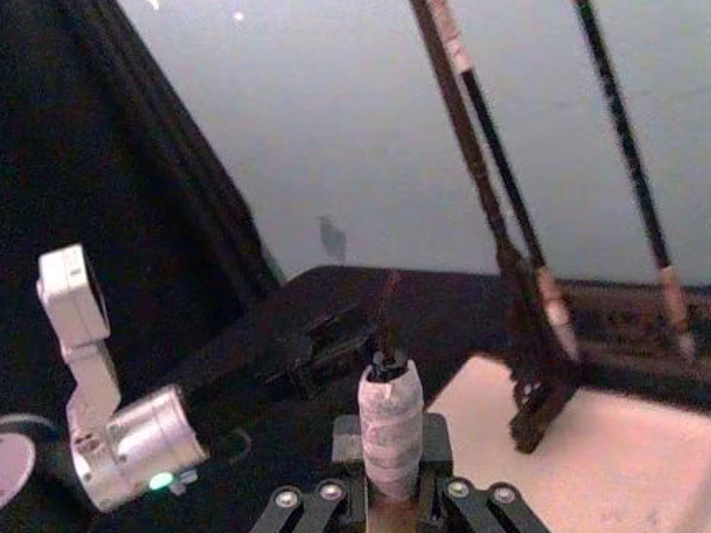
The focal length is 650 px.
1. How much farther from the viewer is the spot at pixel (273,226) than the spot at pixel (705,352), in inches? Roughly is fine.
26
